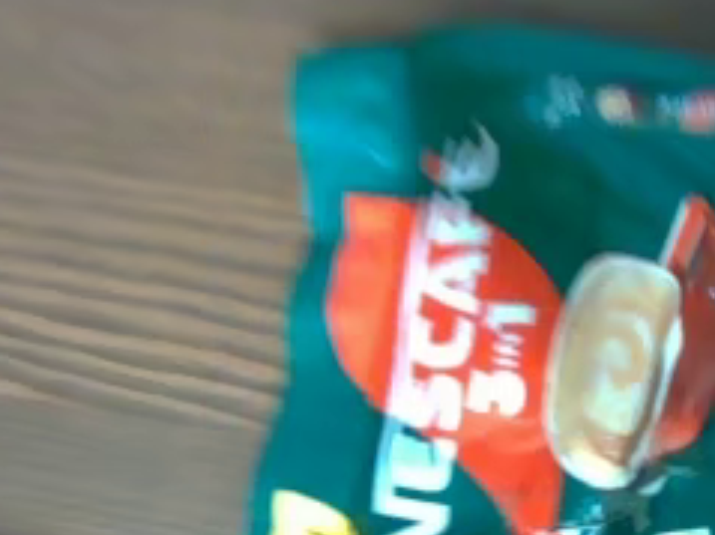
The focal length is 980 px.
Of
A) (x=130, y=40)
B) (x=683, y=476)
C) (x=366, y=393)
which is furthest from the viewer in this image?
(x=130, y=40)

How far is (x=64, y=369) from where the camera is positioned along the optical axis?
357 mm

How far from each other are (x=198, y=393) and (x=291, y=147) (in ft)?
0.294

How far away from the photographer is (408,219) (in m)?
0.301

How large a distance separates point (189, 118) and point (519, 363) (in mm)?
167

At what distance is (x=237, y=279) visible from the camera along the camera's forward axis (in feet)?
1.151

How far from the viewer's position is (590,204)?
0.246 meters

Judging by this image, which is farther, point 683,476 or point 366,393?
point 366,393

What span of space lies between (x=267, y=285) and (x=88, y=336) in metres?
0.062

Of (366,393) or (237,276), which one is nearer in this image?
(366,393)

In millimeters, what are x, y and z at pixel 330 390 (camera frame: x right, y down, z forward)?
(-7, 38, 312)

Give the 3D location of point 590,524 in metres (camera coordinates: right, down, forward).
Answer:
(0.056, 0.063, 0.229)

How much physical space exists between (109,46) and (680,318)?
235 mm

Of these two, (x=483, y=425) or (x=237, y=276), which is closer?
(x=483, y=425)

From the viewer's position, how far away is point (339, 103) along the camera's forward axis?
0.322 m

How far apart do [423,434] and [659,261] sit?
0.083 metres

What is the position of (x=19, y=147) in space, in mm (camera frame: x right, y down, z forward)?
(-113, -41, 375)

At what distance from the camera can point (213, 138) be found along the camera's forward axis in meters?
0.362

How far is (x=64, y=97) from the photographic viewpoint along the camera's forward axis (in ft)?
1.232

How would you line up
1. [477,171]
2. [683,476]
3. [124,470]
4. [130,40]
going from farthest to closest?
[130,40], [124,470], [477,171], [683,476]

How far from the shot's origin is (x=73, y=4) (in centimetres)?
38.2

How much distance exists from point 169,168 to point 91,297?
0.051m

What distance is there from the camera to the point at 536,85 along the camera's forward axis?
0.266 metres
